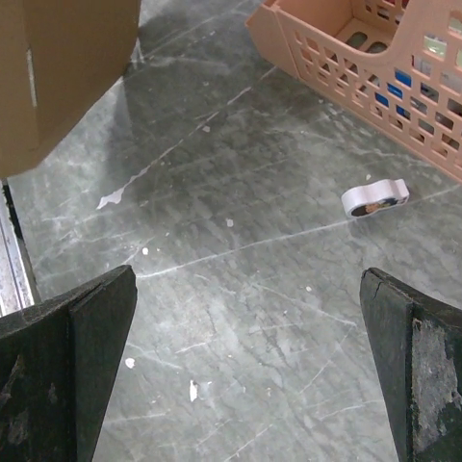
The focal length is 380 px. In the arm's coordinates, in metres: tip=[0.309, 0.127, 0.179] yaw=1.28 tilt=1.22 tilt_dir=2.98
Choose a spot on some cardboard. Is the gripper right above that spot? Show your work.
Cardboard: pixel (38, 60)
Going straight down, the gripper lands at: (330, 313)
Error right in the image ≈ -0.171 m
Error up in the image ≈ 0.167 m
Image right, in the arm's axes = (cos(yaw), sin(yaw)) = (cos(1.28), sin(1.28)) = (0.287, 0.958)
Image up, in the arm's axes = (-sin(yaw), cos(yaw)) = (-0.958, 0.287)
Move = error right · image right + error up · image up = -0.171 · (0.287, 0.958) + 0.167 · (-0.958, 0.287) = (-0.209, -0.116) m
New position = tip + move = (0.309, 0.127) + (-0.209, -0.116) = (0.100, 0.011) m
Distance to move = √((-0.209)² + (-0.116)²) = 0.239 m
Lined up (within 0.02 m)? 0.239 ≥ 0.02, so no
